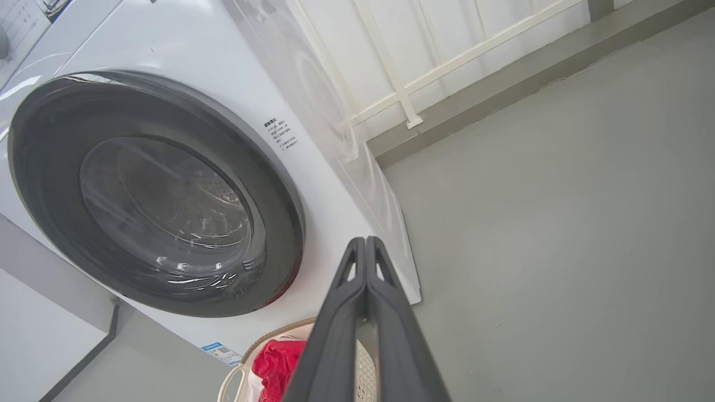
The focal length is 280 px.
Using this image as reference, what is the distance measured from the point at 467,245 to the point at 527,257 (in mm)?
132

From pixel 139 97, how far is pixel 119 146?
154 mm

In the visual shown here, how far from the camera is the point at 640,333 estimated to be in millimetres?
359

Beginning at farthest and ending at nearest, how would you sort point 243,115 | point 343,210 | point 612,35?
point 612,35, point 343,210, point 243,115

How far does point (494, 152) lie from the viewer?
0.891 metres

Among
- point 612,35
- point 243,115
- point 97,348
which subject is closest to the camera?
point 243,115

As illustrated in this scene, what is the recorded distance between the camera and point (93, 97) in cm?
32.8

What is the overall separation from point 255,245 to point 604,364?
55.3 centimetres

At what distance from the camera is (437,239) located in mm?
726

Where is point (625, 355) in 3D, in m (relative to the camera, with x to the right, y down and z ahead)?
(0.366, 0.210, 0.351)

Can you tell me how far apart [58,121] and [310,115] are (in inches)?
13.21

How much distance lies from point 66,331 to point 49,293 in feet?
0.658

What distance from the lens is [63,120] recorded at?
0.347 m

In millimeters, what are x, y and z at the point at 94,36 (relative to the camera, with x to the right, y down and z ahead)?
(-318, -201, 319)

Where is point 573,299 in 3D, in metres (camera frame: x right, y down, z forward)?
(0.360, 0.163, 0.441)

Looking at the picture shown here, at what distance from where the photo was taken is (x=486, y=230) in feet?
2.162

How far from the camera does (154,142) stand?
1.399 feet

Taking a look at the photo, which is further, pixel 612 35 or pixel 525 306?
pixel 612 35

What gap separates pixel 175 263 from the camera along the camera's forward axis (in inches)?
21.95

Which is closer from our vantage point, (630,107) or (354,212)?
(354,212)

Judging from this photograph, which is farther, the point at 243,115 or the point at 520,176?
the point at 520,176

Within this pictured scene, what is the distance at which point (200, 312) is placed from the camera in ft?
1.854

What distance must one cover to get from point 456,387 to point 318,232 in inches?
13.37
